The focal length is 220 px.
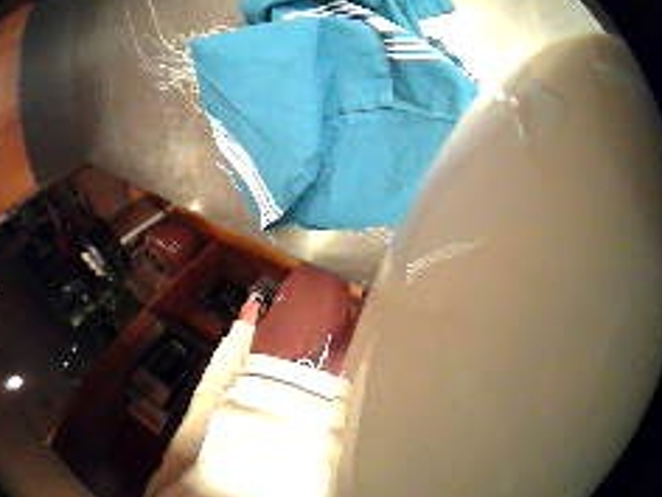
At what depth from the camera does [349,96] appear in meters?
0.21

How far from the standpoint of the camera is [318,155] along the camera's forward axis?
0.701 feet

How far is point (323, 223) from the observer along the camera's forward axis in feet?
1.00

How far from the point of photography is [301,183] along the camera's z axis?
23.1 cm

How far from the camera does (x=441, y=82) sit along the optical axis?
16.4 centimetres

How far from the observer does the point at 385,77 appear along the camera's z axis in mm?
183

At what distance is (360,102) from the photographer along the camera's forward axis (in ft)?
0.68

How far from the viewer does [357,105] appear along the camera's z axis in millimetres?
212

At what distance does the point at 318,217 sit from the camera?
0.988ft
